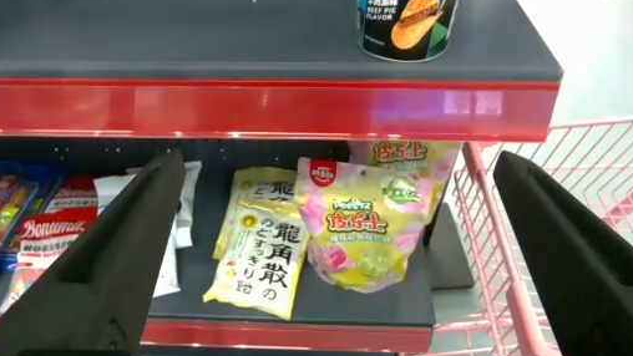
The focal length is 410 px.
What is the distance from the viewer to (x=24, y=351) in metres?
0.062

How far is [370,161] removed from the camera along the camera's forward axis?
637 millimetres

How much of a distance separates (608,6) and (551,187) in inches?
116.03

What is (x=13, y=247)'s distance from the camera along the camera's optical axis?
2.162 feet

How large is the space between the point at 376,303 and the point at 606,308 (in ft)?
1.796

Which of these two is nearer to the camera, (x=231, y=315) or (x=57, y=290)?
(x=57, y=290)

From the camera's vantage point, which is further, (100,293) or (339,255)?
(339,255)

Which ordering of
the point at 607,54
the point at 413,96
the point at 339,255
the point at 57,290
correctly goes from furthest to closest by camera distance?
the point at 607,54, the point at 339,255, the point at 413,96, the point at 57,290

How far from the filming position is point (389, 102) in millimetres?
272

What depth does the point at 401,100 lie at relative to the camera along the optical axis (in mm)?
272

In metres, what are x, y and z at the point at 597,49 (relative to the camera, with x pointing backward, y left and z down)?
(-2.126, -1.419, -0.653)

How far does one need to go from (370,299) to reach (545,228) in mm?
534

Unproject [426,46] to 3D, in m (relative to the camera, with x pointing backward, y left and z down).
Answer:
(-0.265, -0.070, -0.084)

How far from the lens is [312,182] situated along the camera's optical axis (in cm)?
53.8

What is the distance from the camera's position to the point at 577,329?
0.087 metres

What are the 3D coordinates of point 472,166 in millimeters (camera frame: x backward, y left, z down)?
(-517, -193, -14)

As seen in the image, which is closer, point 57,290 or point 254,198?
point 57,290

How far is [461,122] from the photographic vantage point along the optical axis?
0.278 metres

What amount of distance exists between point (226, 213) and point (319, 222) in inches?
8.26

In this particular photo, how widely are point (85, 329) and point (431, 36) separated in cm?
24.9

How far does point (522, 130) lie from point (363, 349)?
435mm

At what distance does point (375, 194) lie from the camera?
518 millimetres

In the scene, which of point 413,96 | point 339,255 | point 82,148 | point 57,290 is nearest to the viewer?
point 57,290
